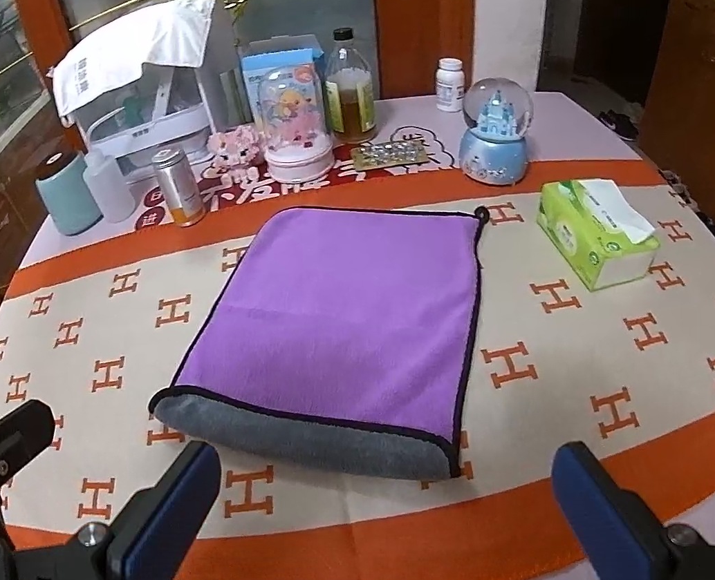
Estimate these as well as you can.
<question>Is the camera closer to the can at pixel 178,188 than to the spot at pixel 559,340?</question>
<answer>no</answer>
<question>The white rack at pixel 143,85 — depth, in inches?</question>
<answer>about 23.0 inches</answer>
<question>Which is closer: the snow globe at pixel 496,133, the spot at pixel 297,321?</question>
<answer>the spot at pixel 297,321</answer>
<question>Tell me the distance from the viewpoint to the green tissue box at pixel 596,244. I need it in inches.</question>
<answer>about 16.1 inches</answer>
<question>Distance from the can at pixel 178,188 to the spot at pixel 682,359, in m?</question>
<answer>about 0.676 meters</answer>
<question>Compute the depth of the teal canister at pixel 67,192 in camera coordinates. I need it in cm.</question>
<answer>about 57.4 centimeters</answer>
